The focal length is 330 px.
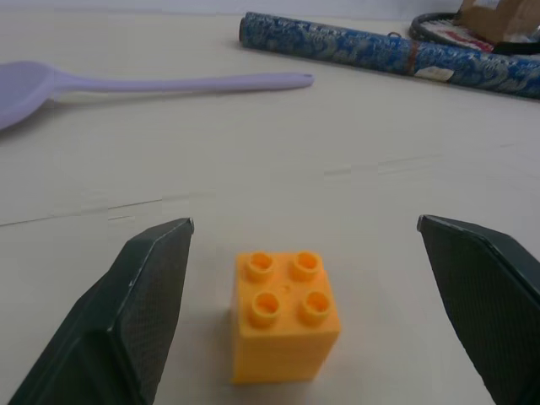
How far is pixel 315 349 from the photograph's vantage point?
103mm

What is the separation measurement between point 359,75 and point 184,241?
33.9cm

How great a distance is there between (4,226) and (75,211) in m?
0.03

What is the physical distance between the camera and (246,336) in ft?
0.31

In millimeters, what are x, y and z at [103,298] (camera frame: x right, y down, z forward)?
(-30, 17, 60)

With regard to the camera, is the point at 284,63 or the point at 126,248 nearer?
the point at 126,248

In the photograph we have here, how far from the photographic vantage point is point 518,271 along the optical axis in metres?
0.06

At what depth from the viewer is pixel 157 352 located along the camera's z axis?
7.0cm

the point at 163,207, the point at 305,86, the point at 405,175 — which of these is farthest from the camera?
the point at 305,86

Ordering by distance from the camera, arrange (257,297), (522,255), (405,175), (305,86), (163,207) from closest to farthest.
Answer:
1. (522,255)
2. (257,297)
3. (163,207)
4. (405,175)
5. (305,86)

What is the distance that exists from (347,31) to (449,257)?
367 millimetres

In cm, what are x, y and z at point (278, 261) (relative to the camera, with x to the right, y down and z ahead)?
(0.3, 2.0, 11.4)

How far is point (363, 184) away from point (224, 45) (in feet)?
0.89

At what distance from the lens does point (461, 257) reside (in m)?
0.08

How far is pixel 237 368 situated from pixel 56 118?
7.64 inches

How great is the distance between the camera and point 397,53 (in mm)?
377

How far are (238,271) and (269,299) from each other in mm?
15

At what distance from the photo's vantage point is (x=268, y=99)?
284 millimetres

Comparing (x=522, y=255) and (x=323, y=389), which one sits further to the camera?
(x=323, y=389)

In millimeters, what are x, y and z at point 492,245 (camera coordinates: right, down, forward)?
(48, 9, 71)

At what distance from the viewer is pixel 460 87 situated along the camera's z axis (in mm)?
386

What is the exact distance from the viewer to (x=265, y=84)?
0.29 metres

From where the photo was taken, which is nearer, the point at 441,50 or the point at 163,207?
the point at 163,207
